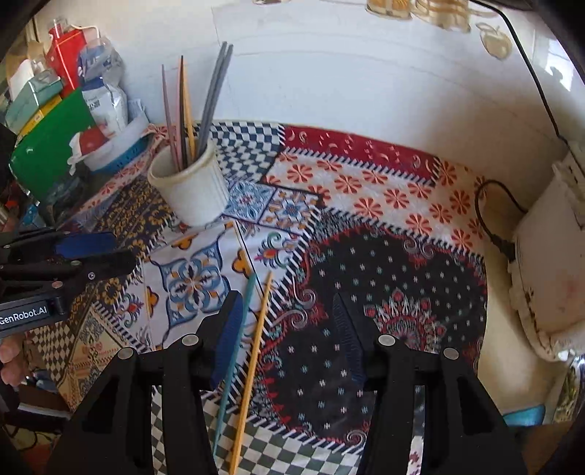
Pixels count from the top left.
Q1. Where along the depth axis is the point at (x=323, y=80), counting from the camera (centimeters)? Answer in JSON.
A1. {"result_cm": 25.4}

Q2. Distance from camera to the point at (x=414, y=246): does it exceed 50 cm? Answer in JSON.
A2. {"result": false}

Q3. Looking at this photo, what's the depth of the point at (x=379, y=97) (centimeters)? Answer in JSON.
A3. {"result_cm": 24.2}

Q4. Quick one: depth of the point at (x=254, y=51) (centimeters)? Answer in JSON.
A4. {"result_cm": 24.2}

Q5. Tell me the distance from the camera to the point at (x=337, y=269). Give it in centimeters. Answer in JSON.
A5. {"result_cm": 24.6}

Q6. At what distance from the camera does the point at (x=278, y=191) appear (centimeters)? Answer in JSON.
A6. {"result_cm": 31.7}

